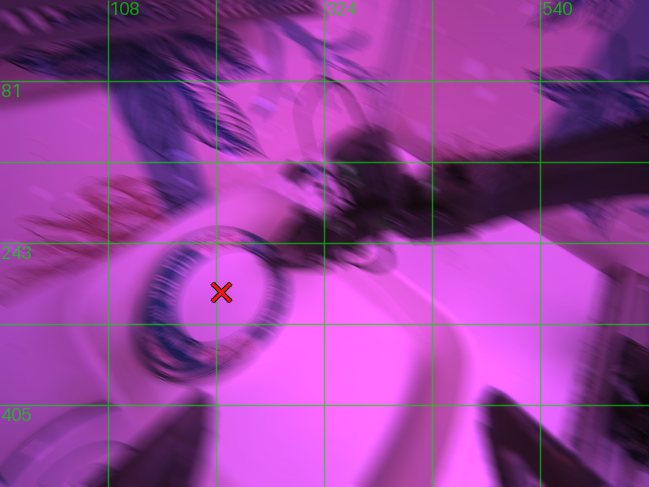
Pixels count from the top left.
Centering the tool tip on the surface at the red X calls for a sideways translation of 0.190 meters left.
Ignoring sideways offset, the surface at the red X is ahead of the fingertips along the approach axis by 0.298 meters.
